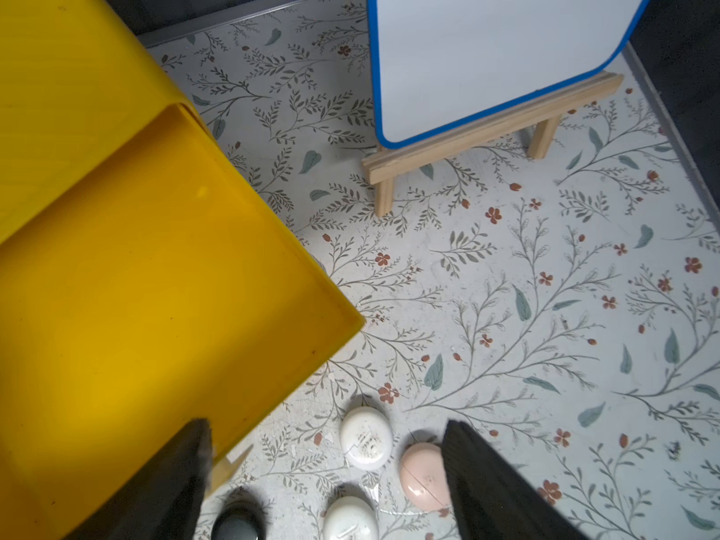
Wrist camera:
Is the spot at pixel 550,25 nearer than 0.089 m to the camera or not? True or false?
False.
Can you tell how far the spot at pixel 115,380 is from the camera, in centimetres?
14.2 cm.
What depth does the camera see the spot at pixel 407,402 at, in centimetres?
30.9 cm.
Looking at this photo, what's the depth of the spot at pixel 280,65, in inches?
14.3 in.
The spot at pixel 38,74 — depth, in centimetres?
11.0 cm.
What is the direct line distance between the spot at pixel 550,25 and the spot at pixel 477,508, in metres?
0.274 m.
